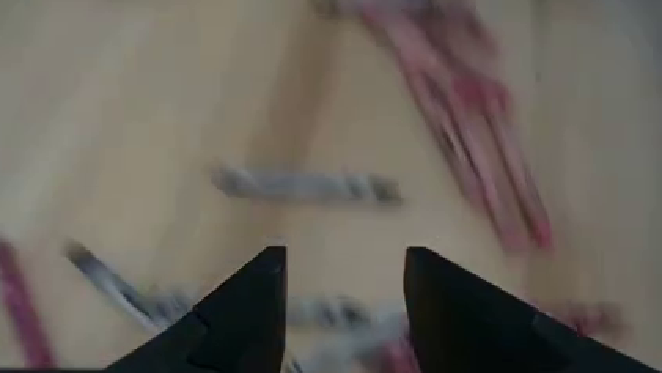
Looking at the surface at x=551, y=343 and the surface at x=618, y=139, what sits nearer the lens is the surface at x=551, y=343.
From the surface at x=13, y=33 to the surface at x=477, y=262 it is 295 millimetres.
From the lens, the surface at x=255, y=183 is about 249 millimetres away.
Of the surface at x=13, y=33 and the surface at x=477, y=262, the one sitting further away is the surface at x=13, y=33.
By my estimate, the surface at x=62, y=140 is 258 millimetres from the camera.
Measured point to point, the surface at x=551, y=343 and the surface at x=318, y=282 are 164 millimetres apart.
From the lens, the surface at x=318, y=282 is about 225 millimetres away.
